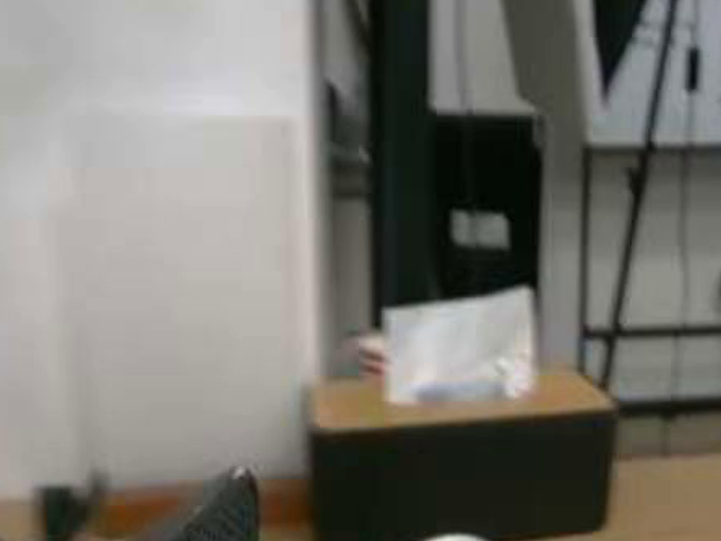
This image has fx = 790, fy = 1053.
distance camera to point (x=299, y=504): 58.3 centimetres
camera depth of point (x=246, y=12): 58.9 centimetres
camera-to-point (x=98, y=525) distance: 60.0 centimetres
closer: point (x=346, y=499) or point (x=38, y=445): point (x=346, y=499)
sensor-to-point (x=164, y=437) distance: 60.4 centimetres
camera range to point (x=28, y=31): 59.3 centimetres
